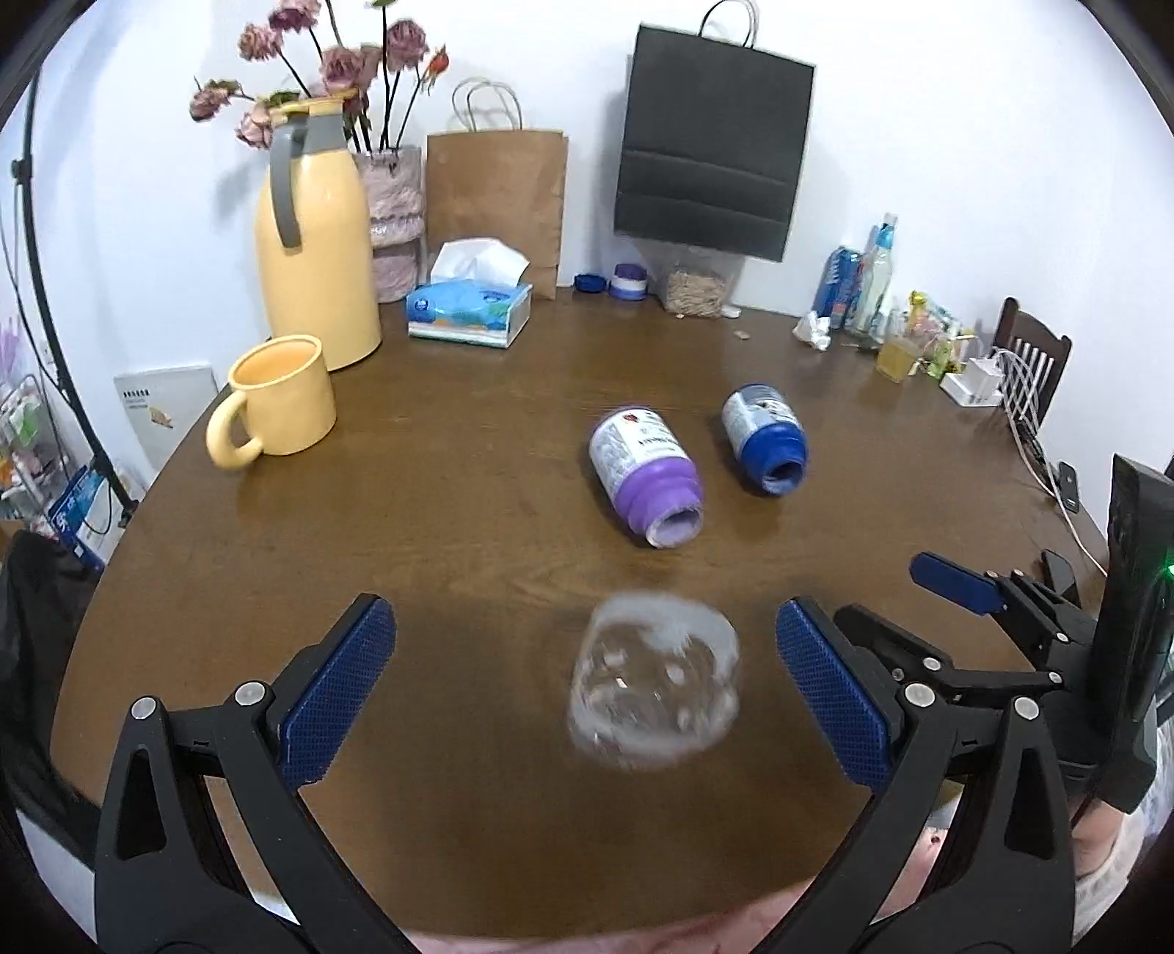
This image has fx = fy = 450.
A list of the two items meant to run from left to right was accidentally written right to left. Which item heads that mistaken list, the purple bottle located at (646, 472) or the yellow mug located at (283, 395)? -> The purple bottle.
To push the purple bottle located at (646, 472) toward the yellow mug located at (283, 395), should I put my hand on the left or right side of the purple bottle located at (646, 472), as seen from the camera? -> Right.
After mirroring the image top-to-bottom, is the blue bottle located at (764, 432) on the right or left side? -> Right.
